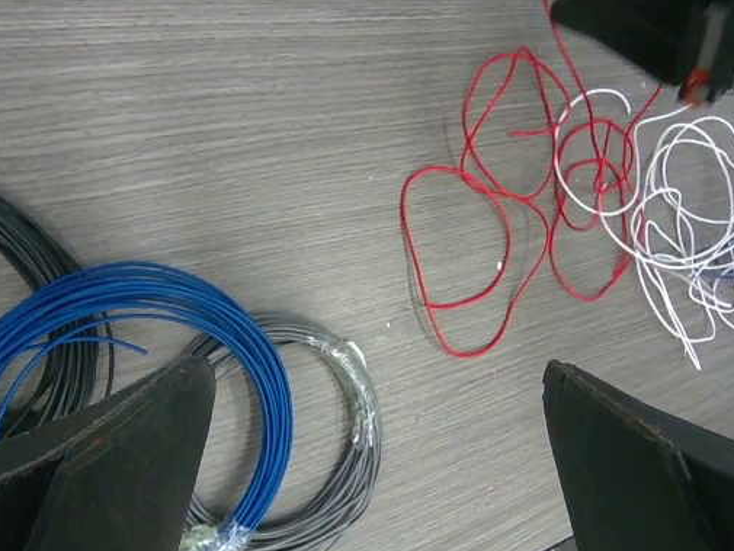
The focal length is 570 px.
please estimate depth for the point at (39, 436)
91 mm

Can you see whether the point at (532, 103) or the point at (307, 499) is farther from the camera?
the point at (532, 103)

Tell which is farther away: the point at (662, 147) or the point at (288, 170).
the point at (662, 147)

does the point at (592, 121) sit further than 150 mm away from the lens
yep

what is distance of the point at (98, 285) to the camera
225 mm

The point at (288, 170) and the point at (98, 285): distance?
103 mm

